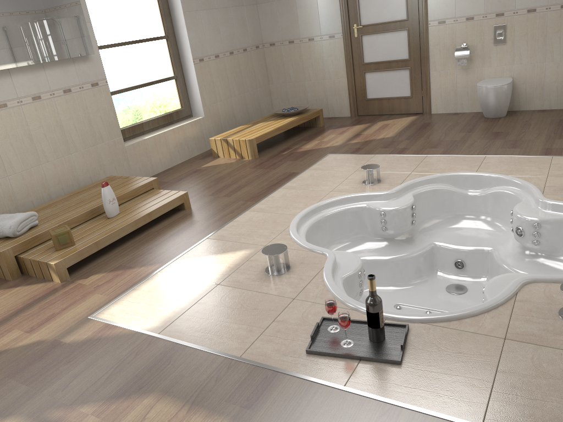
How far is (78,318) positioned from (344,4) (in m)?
4.94

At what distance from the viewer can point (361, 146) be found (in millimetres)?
5061

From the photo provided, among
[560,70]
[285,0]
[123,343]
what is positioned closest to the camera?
[123,343]

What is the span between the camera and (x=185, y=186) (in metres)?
4.67

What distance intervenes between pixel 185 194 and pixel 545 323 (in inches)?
111

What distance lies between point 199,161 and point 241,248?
8.35ft

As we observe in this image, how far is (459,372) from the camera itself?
1.85 m

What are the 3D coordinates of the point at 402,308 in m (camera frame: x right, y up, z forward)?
(0.85, -0.68, 3.42)

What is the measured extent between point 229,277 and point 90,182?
2374 mm

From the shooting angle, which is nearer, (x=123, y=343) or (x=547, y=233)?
(x=123, y=343)

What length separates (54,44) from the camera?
13.4ft

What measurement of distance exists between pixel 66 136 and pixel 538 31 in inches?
189

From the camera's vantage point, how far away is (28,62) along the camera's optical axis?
390 cm

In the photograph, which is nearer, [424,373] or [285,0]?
[424,373]

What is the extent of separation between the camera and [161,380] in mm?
2072

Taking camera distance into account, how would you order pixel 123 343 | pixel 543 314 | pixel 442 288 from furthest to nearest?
1. pixel 442 288
2. pixel 123 343
3. pixel 543 314

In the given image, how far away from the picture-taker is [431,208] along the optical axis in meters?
3.87

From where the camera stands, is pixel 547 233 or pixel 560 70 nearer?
pixel 547 233

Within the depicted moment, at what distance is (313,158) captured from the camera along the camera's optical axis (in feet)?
16.1

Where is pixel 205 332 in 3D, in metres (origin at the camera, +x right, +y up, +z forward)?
(-0.37, -0.59, 2.36)

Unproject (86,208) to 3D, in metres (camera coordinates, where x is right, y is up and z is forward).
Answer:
(-1.50, 0.02, 3.75)

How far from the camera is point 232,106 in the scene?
6.31 metres

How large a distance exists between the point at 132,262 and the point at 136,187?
1038mm
